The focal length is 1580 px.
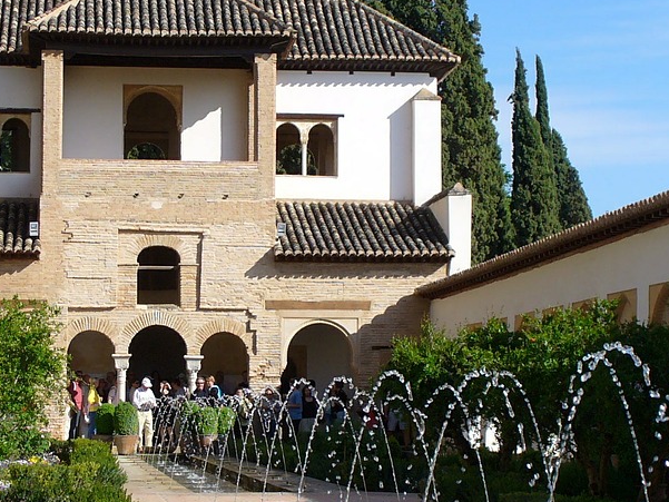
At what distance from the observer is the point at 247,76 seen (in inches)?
1213

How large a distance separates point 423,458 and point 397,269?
40.7 ft

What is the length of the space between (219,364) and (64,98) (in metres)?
7.29

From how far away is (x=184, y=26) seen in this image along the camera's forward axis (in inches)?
1163

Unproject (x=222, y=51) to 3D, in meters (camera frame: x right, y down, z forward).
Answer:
(-2.12, -3.75, 29.80)

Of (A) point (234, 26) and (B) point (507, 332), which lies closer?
(B) point (507, 332)

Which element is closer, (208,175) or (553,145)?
(208,175)

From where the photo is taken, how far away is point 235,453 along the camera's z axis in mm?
27148

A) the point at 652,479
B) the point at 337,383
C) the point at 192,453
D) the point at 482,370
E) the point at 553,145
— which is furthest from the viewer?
the point at 553,145

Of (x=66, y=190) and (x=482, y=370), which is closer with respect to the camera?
(x=482, y=370)

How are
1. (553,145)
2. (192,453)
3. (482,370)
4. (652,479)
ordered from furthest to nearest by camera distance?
(553,145)
(192,453)
(482,370)
(652,479)

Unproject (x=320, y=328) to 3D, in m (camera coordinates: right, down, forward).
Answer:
(-0.31, 1.67, 34.04)

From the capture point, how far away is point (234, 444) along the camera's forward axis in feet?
90.1

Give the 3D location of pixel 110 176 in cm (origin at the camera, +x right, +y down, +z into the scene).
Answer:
(-417, -139, 2943)

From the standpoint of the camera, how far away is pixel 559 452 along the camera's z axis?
44.5 ft

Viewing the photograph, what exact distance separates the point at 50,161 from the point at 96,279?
234 cm

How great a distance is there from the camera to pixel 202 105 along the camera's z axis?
3079 centimetres

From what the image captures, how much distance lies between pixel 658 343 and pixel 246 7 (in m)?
18.3

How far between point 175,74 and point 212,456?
8.01 m

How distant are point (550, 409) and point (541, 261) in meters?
10.7

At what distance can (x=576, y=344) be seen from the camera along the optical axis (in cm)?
1449

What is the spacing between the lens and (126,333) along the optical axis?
2957 centimetres

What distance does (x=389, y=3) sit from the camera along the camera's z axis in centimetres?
3890
